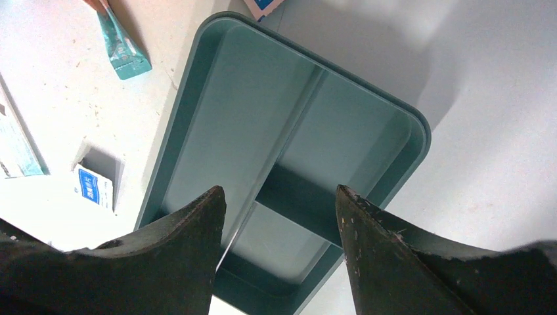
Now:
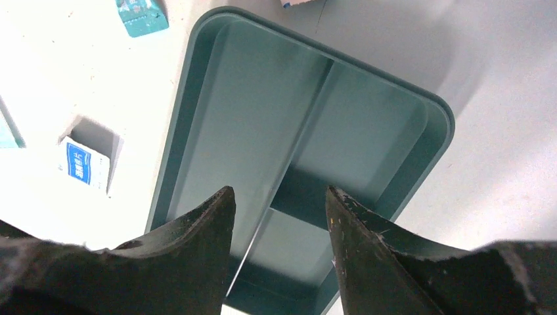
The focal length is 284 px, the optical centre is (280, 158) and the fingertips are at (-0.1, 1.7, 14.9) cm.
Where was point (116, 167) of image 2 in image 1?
[119, 189]
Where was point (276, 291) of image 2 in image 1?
[257, 285]
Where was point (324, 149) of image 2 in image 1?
[307, 149]
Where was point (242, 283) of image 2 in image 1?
[223, 273]
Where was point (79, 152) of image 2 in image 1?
[88, 176]
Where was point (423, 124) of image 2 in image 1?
[401, 132]
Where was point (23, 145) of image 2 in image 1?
[48, 172]
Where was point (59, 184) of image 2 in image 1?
[74, 205]
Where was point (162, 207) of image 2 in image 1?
[151, 210]
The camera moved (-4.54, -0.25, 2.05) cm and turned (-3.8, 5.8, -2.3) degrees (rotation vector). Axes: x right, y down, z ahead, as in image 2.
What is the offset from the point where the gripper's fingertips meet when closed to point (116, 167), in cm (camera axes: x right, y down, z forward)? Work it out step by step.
Same point in image 1: (119, 189)
Lens distortion: small
Corrected for the turn = (119, 189) rotated by (3.8, -5.8, 2.3) degrees = (79, 164)
Disparity in x = 79 - 116 = -37 px
Pixels from centre = 79 - 280 = -201 px
Depth = (focal length * move right - pixels from centre * move ahead) / disparity = (284 * (-4.54) - (-201) * 2.05) / (-37) = (-1289.36 - (-412.05)) / (-37) = -877.31 / (-37) = 23.7 cm
Right of the camera: about -13.9 cm
Down from the camera: about 0.8 cm
Offset = (right, down, depth) - fingertips = (-13.9, 0.8, 23.7) - (-0.1, 1.7, 14.9) = (-13.8, -0.9, 8.8) cm
Between the fingers? no
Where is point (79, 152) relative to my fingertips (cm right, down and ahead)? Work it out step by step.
Same point in image 1: (88, 176)
Lens distortion: small
Corrected for the turn = (88, 176) rotated by (3.8, -5.8, 2.3) degrees = (43, 149)
Disparity in x = 43 - 79 = -36 px
Pixels from centre = 43 - 280 = -237 px
Depth = (focal length * move right - pixels from centre * move ahead) / disparity = (284 * (-4.54) - (-237) * 2.05) / (-36) = (-1289.36 - (-485.85)) / (-36) = -803.51 / (-36) = 22.3 cm
Right of the camera: about -16.1 cm
Down from the camera: about -0.5 cm
Offset = (right, down, depth) - fingertips = (-16.1, -0.5, 22.3) - (-0.1, 1.7, 14.9) = (-16.0, -2.2, 7.4) cm
Between the fingers? no
